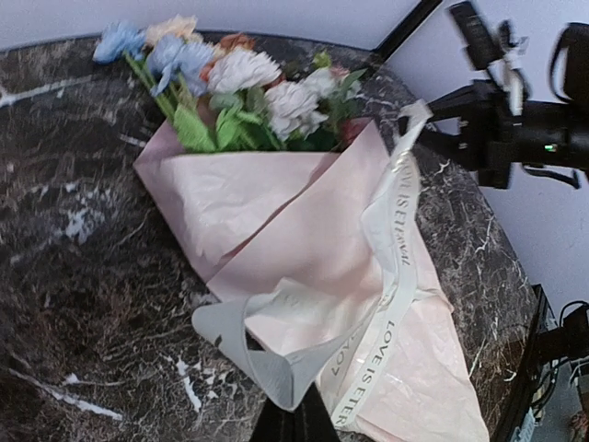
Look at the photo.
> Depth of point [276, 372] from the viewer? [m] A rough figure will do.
Approx. 0.09 metres
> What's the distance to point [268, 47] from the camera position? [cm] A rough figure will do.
Approx. 44 centimetres
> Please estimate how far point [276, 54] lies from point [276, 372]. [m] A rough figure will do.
Approx. 0.47 metres
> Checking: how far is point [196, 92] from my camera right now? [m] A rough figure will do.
Approx. 0.28 metres
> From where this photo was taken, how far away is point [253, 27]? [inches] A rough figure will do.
Approx. 18 inches
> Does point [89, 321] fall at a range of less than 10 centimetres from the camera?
No
